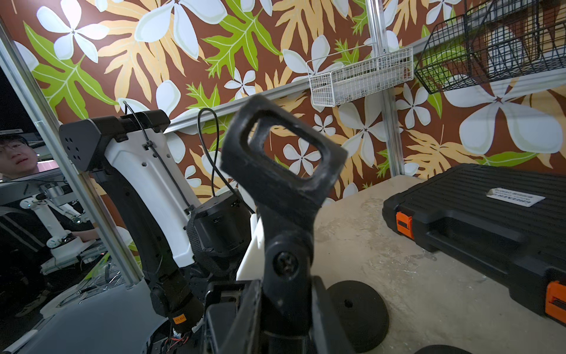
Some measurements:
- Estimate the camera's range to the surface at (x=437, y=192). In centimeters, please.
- 45 centimeters
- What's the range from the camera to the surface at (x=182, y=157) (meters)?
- 0.64 meters
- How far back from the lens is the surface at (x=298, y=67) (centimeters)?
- 66 centimeters
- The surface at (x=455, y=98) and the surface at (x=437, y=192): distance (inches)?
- 11 inches
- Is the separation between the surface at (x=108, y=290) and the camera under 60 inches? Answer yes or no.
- yes
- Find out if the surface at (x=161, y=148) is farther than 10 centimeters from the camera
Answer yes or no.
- yes
